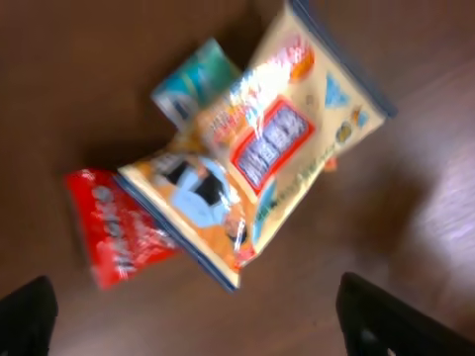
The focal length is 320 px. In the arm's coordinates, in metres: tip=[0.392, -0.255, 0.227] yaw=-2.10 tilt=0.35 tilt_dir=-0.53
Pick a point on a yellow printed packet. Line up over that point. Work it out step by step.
Yellow printed packet: at (221, 191)
Where the gripper would land: (197, 200)
Gap right in the picture ≈ 0.018 m
Gap up in the picture ≈ 0.007 m
Picture right, in the arm's axes = (cos(yaw), sin(yaw)) = (cos(-2.10), sin(-2.10)) = (-0.505, -0.863)
Picture up, in the arm's axes = (-sin(yaw), cos(yaw)) = (0.863, -0.505)
Move = gap right × picture right + gap up × picture up = 0.018 × (-0.505, -0.863) + 0.007 × (0.863, -0.505) = (-0.003, -0.019) m
Goal = tip + move = (0.392, -0.255) + (-0.003, -0.019) = (0.389, -0.274) m
Distance to move = √((-0.003)² + (-0.019)²) = 0.019 m
Lined up before moving (within 0.02 m)? 0.019 < 0.02, so yes
